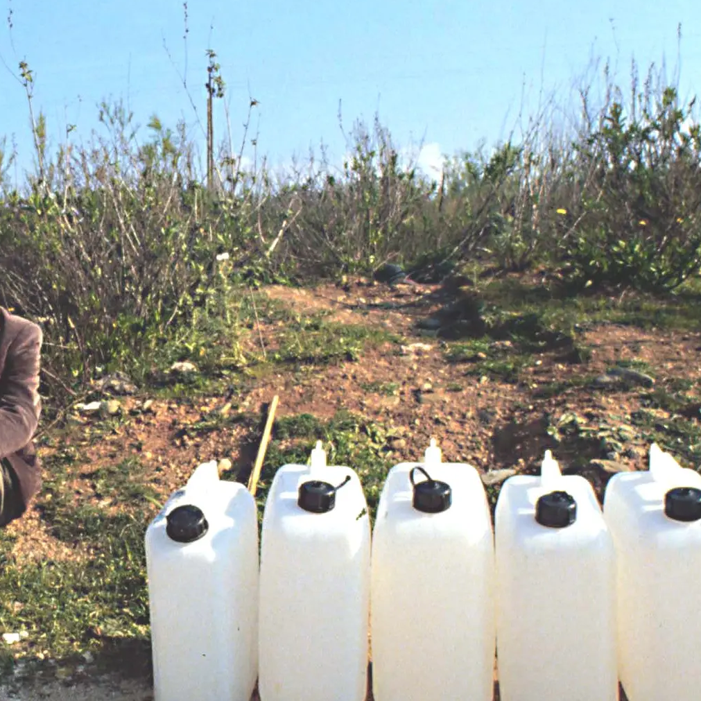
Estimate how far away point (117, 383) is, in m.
5.703
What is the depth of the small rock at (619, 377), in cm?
541.0
